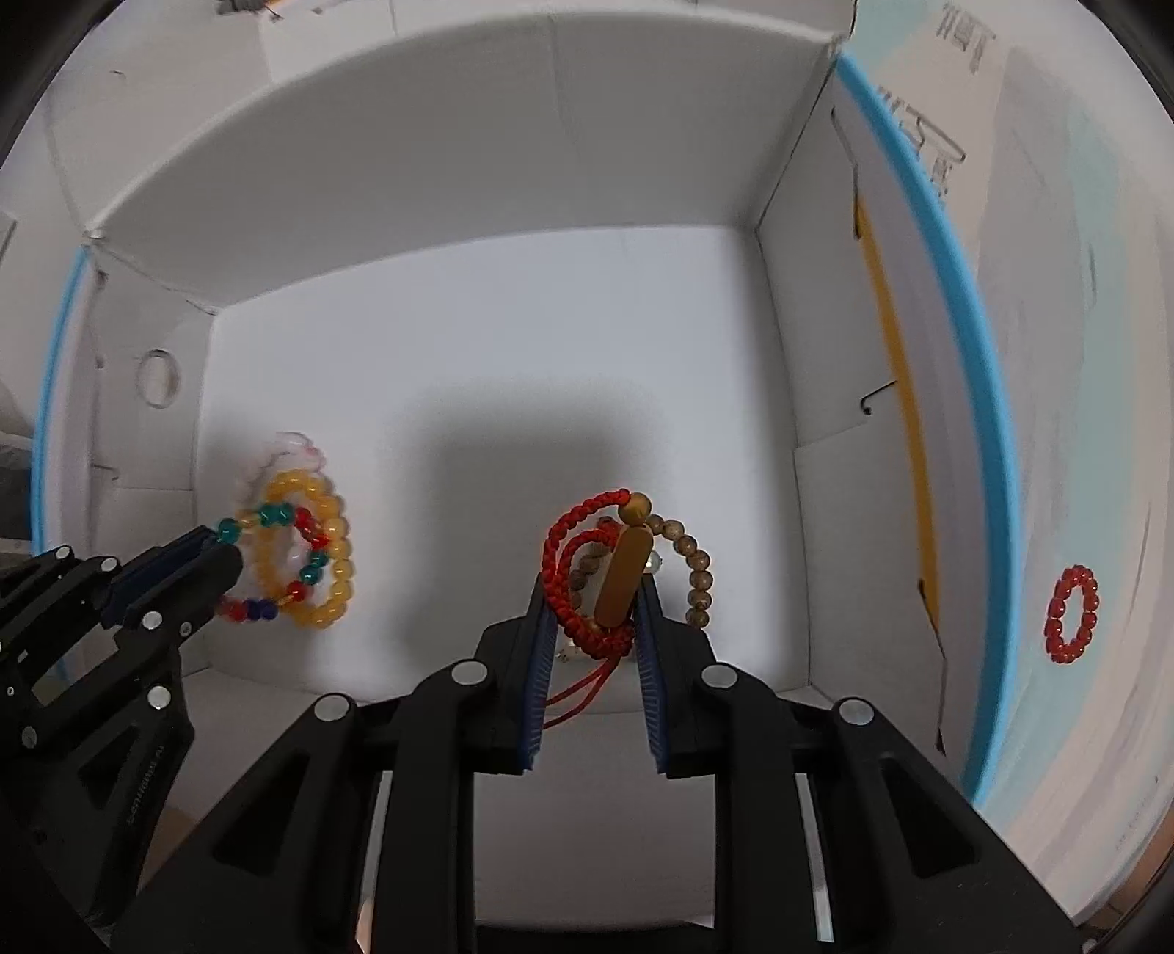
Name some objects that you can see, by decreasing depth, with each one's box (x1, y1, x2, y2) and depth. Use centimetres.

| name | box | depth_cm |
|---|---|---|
| white cardboard box | [34, 0, 1018, 924] | 19.1 |
| multicolored bead bracelet | [216, 470, 354, 628] | 17.0 |

